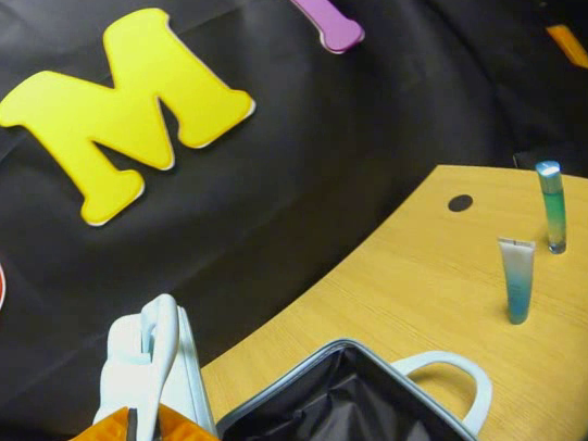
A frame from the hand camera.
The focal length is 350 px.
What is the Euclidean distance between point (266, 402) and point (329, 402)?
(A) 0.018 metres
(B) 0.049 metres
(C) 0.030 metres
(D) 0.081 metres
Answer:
(D) 0.081 metres
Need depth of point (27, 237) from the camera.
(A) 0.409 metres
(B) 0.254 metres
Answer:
(A) 0.409 metres
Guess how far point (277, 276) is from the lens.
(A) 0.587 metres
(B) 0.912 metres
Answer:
(A) 0.587 metres
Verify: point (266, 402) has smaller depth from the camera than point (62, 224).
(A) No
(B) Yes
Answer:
(B) Yes
